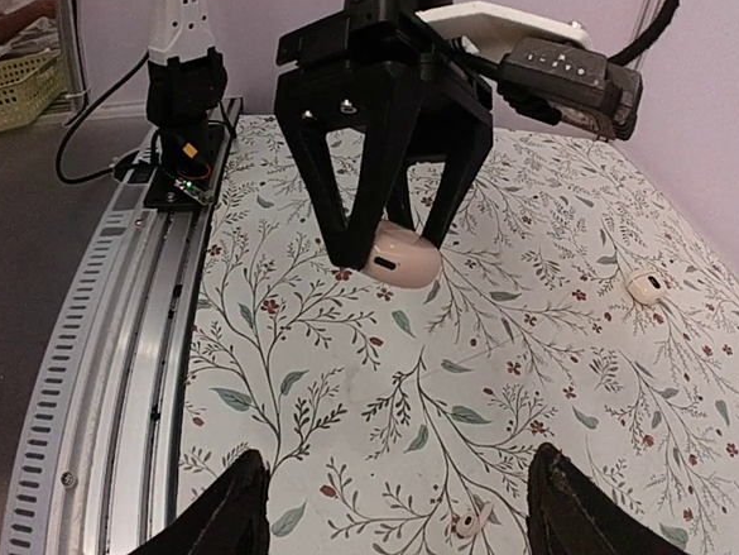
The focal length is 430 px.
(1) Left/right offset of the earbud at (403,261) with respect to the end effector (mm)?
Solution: 4 mm to the right, more or less.
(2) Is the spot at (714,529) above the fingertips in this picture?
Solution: No.
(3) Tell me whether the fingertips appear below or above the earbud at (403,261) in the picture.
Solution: The fingertips appear below the earbud at (403,261) in the picture.
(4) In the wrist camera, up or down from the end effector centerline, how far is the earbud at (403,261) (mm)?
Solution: Just 8 mm up.
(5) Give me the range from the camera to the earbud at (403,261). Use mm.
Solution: It's 176 mm away.
